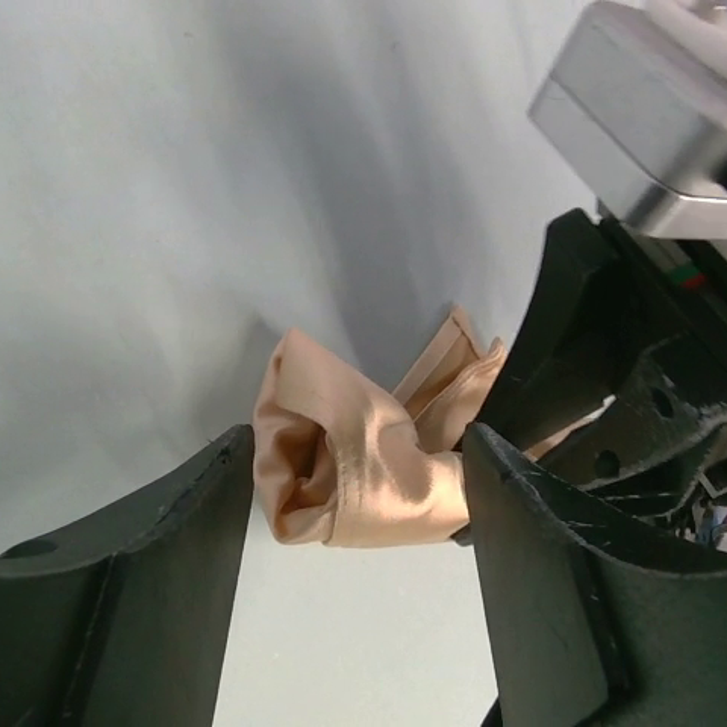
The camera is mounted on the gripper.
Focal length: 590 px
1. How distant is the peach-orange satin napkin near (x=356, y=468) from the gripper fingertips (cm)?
1.3
